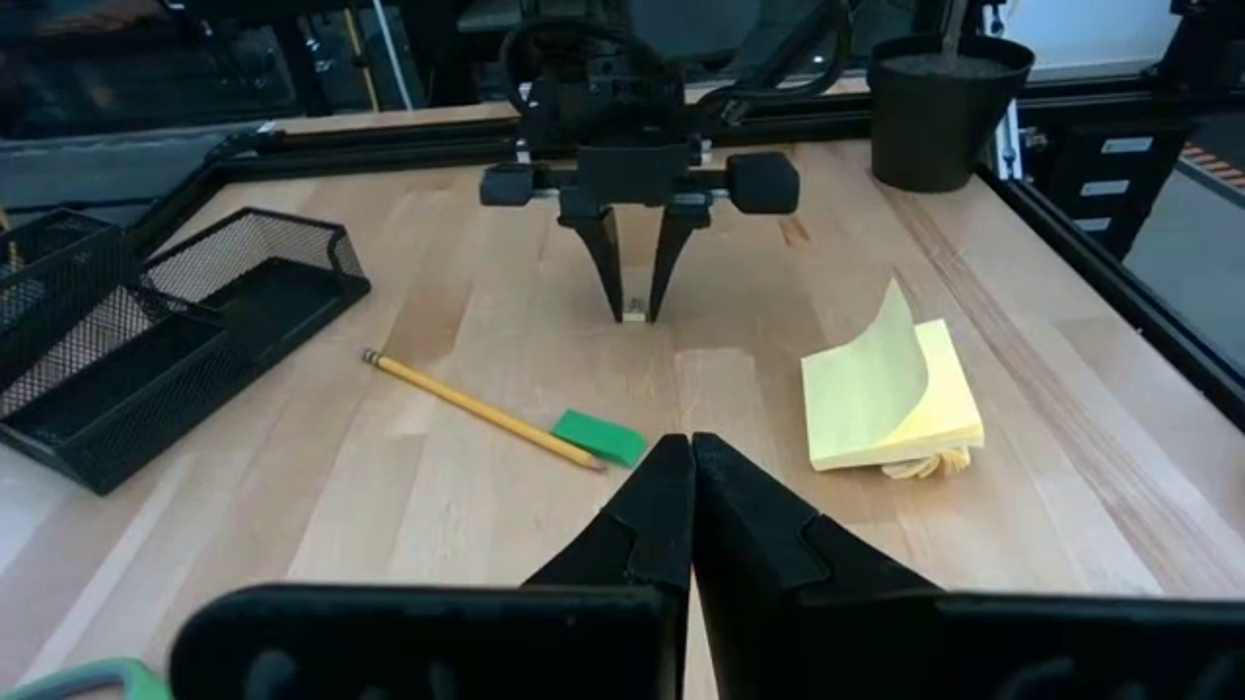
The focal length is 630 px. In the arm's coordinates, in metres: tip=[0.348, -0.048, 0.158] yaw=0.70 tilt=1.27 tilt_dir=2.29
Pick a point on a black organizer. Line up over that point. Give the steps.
Black organizer: pixel (137, 341)
Spot straight below the gripper: below the image
Error right in the image ≈ -0.323 m
Error up in the image ≈ 0.237 m
Image right, in the arm's axes = (cos(yaw), sin(yaw)) = (cos(0.70), sin(0.70)) = (0.765, 0.644)
Image up, in the arm's axes = (-sin(yaw), cos(yaw)) = (-0.644, 0.765)
Move = error right × image right + error up × image up = -0.323 × (0.765, 0.644) + 0.237 × (-0.644, 0.765) = (-0.400, -0.027) m
Target = tip + move = (0.348, -0.048) + (-0.400, -0.027) = (-0.052, -0.075) m
Length of the move = √((-0.400)² + (-0.027)²) = 0.401 m
Already lined up (within 0.02 m)? 0.401 ≥ 0.02, so no
